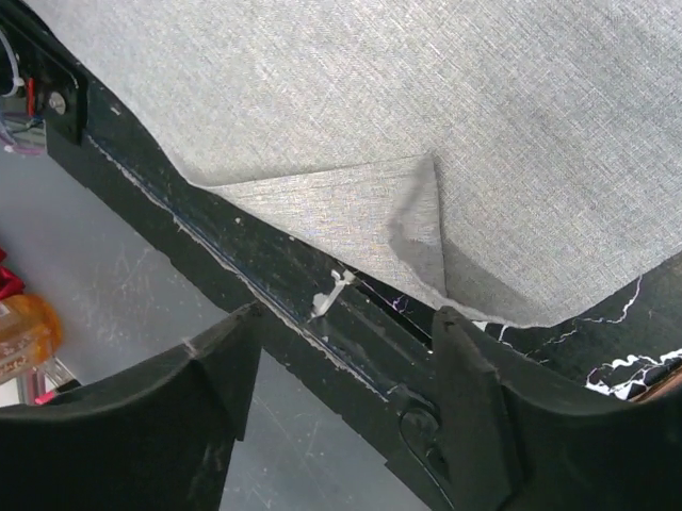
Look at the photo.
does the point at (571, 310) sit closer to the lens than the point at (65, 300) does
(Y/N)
Y
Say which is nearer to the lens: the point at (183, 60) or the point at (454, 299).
the point at (454, 299)
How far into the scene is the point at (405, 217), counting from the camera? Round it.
27cm
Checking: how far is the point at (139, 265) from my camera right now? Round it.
47cm
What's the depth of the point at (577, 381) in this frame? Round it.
25cm
